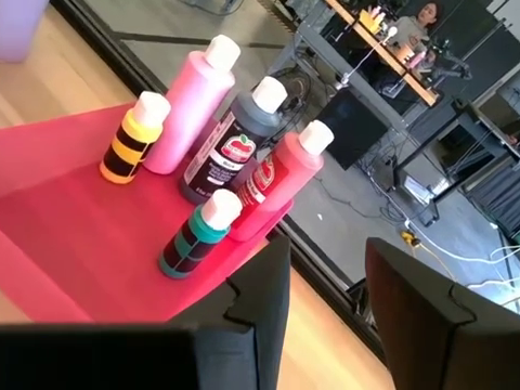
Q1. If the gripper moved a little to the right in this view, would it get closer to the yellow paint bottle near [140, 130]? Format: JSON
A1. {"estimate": "no"}

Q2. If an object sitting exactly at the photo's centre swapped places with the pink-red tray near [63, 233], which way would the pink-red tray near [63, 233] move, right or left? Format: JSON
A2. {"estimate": "right"}

